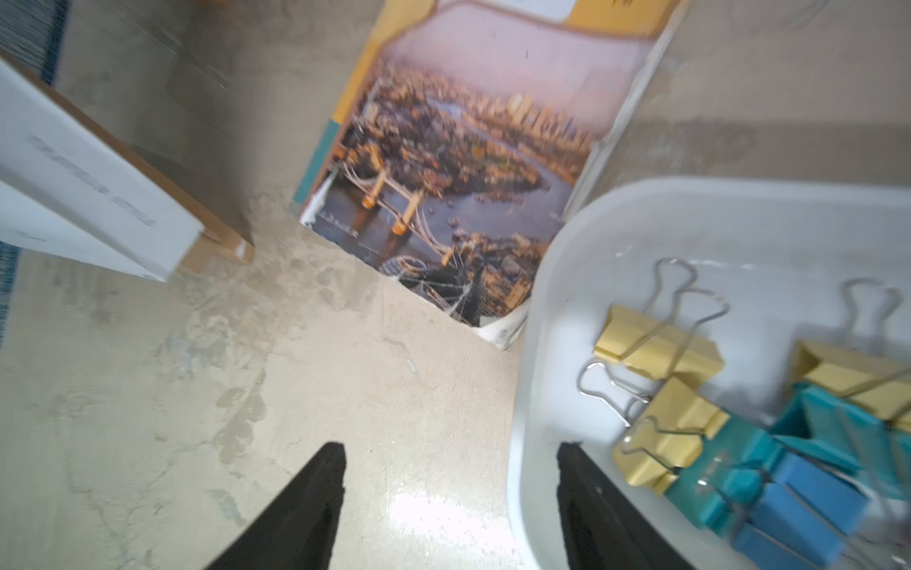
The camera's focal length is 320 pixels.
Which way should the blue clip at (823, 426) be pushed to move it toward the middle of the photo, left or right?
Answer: left
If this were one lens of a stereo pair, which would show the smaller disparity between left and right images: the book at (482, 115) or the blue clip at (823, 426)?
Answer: the book
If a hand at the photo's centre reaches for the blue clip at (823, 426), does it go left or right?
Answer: right
